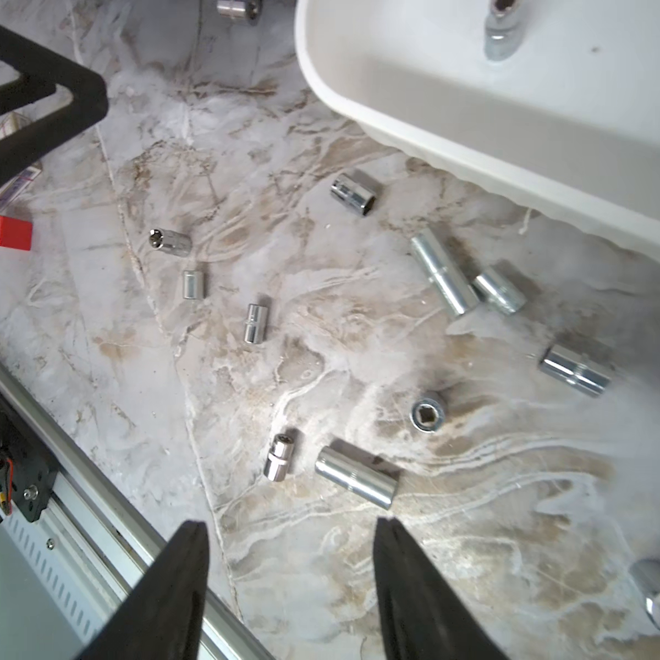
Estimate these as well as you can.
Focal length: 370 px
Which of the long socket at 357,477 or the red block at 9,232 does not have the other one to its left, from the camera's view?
the red block

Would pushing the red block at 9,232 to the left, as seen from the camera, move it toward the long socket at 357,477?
no

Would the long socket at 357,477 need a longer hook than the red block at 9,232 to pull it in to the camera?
no

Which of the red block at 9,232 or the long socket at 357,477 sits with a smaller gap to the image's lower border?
the long socket

